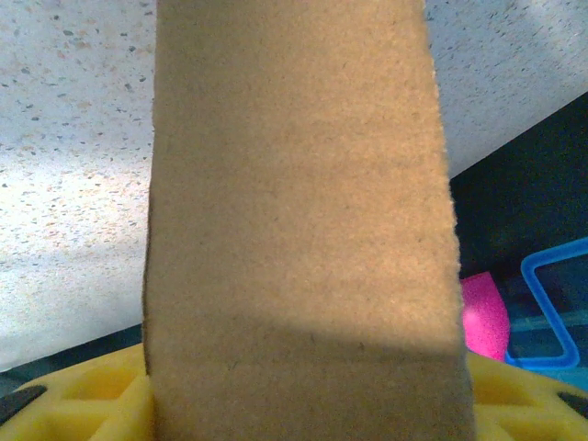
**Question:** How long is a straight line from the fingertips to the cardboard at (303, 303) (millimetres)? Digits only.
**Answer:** 41

